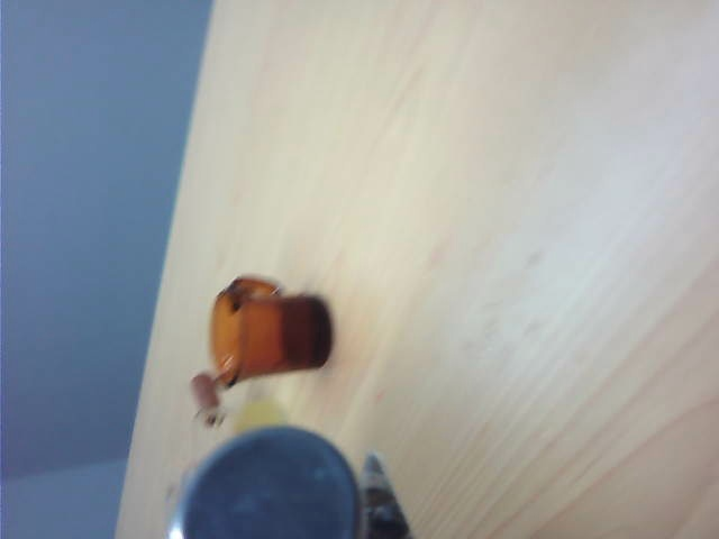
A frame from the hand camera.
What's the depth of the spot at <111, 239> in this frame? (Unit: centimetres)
178.1 cm, roughly.
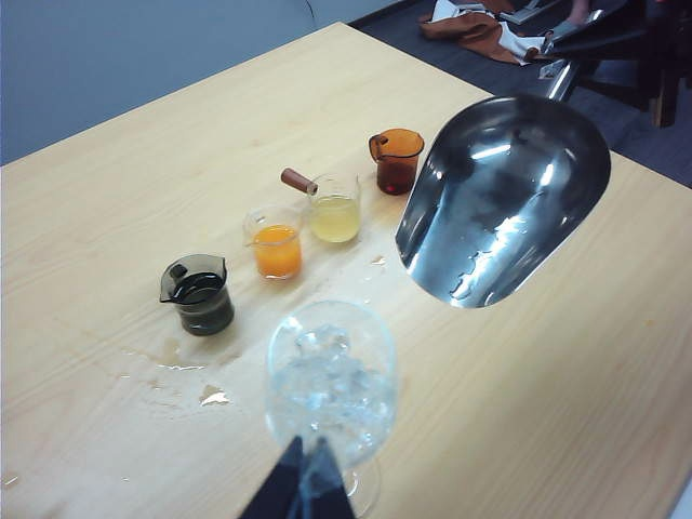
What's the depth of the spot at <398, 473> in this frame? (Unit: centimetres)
40.4 cm, roughly.
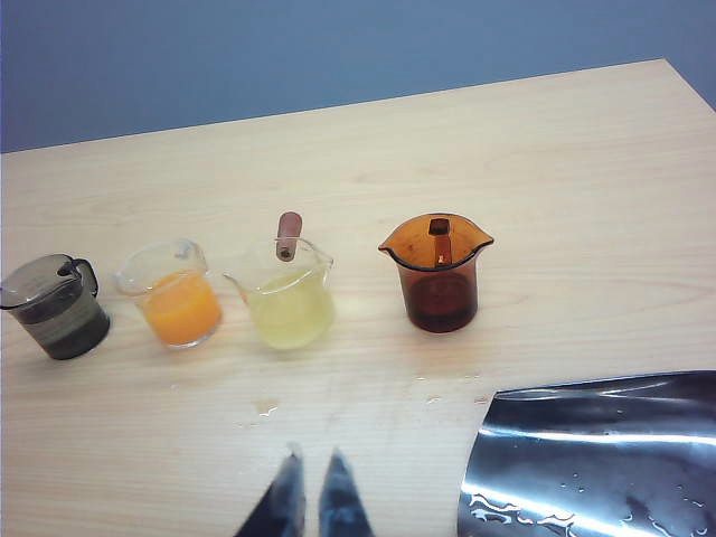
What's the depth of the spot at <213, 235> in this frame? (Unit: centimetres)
49.1 cm, roughly.
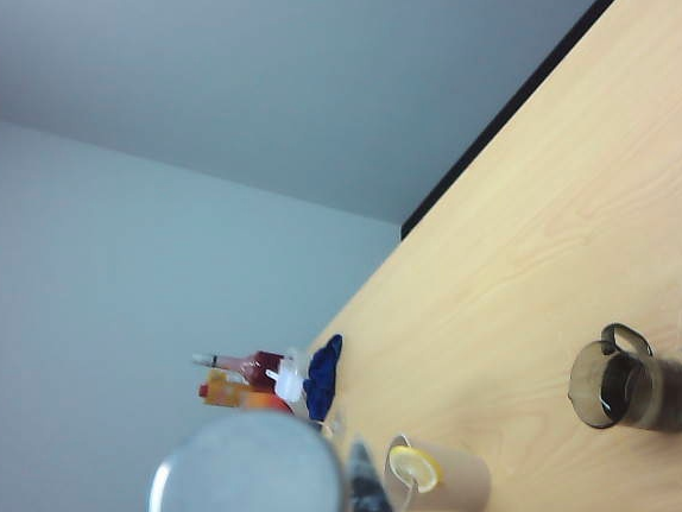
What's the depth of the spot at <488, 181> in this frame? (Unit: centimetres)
70.9 cm, roughly.
